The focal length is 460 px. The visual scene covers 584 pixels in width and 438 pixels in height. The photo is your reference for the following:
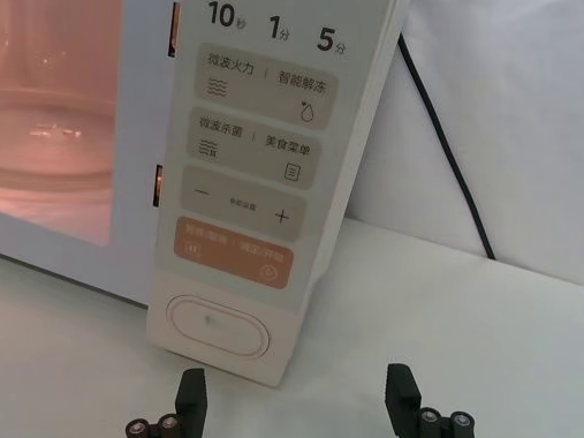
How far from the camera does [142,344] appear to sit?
27.0cm

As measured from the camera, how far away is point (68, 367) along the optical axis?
24.2 centimetres

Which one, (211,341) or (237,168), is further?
(211,341)

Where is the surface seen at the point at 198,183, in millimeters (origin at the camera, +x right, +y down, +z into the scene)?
(-43, -16, 208)

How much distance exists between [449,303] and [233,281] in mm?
243

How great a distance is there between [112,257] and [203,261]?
6.5 cm

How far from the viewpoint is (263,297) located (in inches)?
8.83

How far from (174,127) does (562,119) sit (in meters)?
0.383

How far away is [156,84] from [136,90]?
10 mm

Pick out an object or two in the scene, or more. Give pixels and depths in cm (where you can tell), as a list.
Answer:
- button [219, 329]: 23.8 cm
- black cable [447, 148]

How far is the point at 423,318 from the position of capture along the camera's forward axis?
1.200 feet

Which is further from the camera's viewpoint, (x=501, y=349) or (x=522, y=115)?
(x=522, y=115)

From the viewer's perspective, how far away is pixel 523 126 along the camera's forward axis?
0.440m

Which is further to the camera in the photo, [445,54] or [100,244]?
[445,54]

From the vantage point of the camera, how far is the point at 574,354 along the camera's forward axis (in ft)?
1.189

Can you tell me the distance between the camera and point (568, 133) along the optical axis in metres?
0.431

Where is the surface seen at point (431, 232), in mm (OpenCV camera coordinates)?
(155, 15, 510)

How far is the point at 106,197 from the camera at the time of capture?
321 mm
